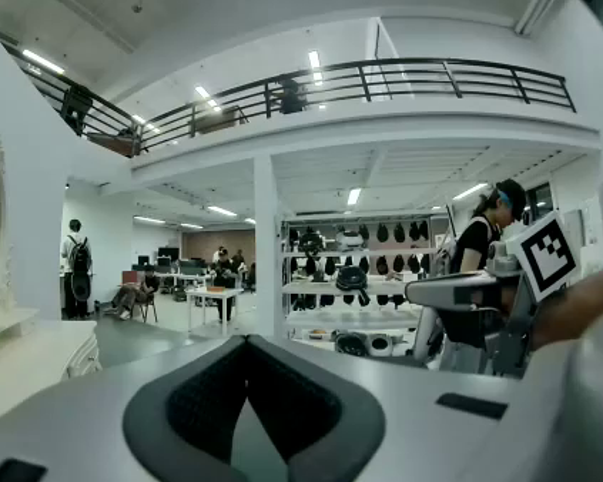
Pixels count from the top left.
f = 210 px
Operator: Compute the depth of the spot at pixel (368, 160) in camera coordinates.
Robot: 346.3 cm
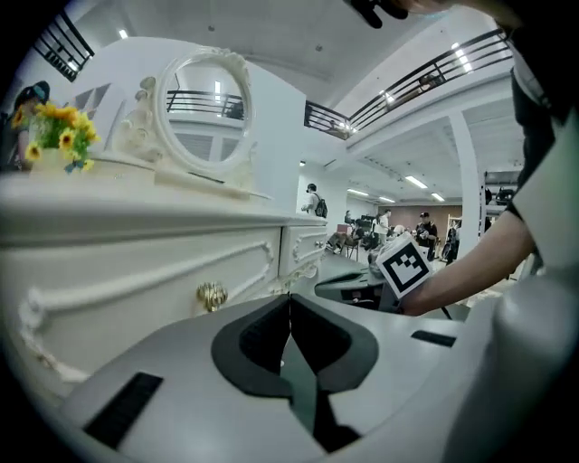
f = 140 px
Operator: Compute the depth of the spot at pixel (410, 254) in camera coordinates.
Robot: 15.1 cm
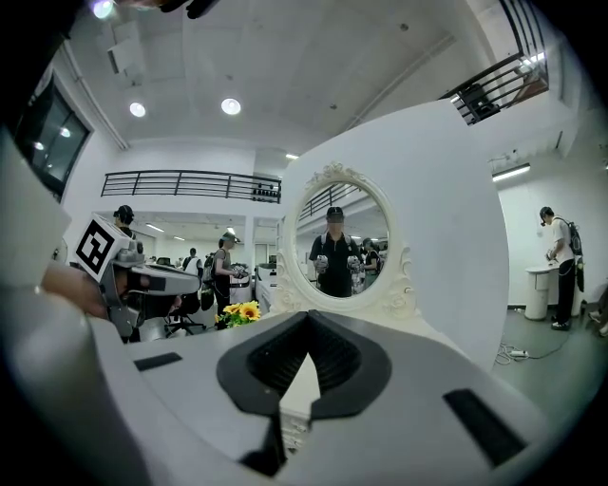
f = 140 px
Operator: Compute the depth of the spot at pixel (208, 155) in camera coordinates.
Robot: 416.5 cm
